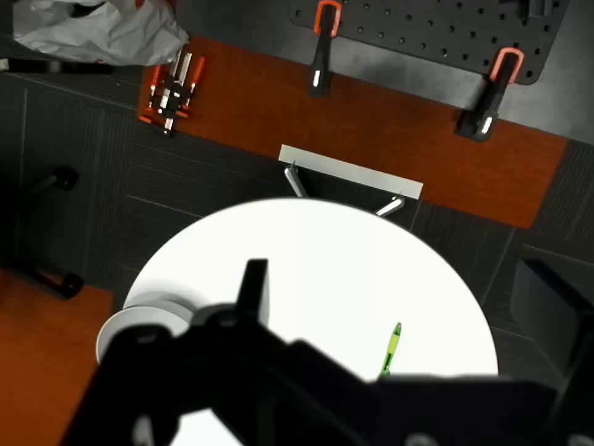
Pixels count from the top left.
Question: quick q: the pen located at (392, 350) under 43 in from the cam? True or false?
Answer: true

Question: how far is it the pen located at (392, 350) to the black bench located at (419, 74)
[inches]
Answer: My estimate is 15.6 in.

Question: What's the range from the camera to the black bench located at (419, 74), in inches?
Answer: Its depth is about 22.6 in.

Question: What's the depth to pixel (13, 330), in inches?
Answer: 63.1 in from the camera.

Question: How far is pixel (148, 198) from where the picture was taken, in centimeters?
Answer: Close to 142.9 cm.

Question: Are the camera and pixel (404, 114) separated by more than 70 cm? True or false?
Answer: true

